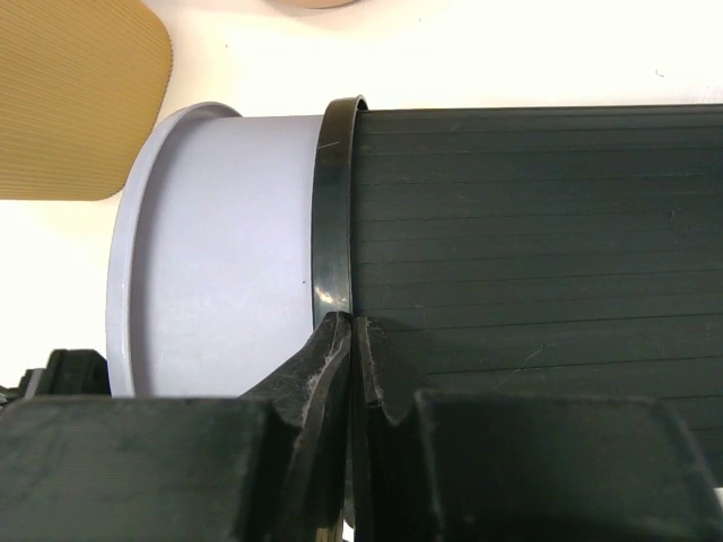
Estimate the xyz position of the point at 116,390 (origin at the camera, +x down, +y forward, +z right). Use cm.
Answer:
(4.0, 14.2, -7.8)

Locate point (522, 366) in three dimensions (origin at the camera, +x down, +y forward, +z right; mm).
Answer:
(29, 131, 48)

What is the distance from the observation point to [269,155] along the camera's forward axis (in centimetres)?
15.4

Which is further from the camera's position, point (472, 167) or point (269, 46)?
point (269, 46)

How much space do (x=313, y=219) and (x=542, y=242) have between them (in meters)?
0.073

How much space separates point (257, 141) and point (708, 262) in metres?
0.154

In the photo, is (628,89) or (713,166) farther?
(628,89)

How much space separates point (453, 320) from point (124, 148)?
0.360 metres

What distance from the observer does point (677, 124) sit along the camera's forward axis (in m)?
0.151

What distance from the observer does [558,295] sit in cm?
13.6

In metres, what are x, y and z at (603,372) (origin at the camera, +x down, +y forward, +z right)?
(0.031, 0.131, 0.073)

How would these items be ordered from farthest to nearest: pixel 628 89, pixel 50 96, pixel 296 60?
pixel 296 60, pixel 628 89, pixel 50 96

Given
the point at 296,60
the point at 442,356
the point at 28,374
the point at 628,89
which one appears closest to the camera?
the point at 442,356

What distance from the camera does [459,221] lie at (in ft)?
0.470

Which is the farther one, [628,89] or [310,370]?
[628,89]

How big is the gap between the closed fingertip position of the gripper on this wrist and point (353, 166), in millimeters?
53

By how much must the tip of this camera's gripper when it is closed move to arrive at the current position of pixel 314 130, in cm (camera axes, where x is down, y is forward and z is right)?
(-6.9, 1.3, -1.4)

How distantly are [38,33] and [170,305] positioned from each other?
9.72 inches

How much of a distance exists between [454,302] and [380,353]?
0.136ft

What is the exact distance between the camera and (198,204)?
0.481ft

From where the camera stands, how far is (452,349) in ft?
0.435

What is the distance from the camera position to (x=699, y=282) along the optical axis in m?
0.136

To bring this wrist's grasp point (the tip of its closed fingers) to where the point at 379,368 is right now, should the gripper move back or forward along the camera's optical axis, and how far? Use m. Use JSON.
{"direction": "back", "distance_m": 0.055}

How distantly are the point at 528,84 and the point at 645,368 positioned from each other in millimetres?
285

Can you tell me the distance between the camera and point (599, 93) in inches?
13.37

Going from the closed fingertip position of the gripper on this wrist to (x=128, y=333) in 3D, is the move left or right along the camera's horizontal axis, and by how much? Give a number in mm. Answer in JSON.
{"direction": "left", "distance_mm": 69}

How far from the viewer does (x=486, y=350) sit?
0.132 m
